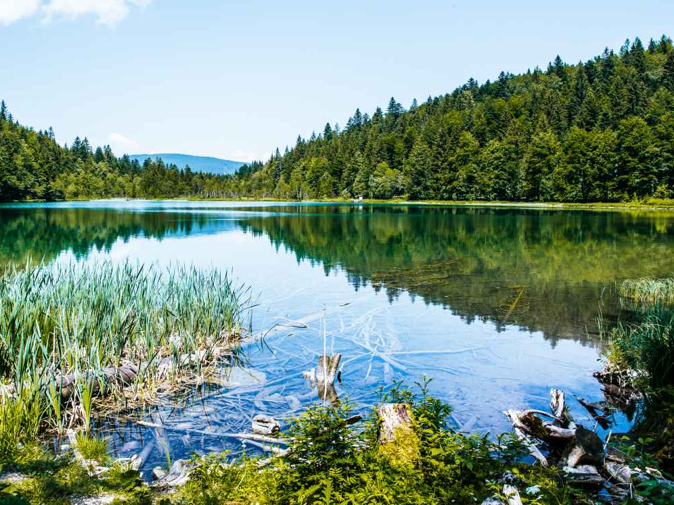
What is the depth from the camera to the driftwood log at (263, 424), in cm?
655.9
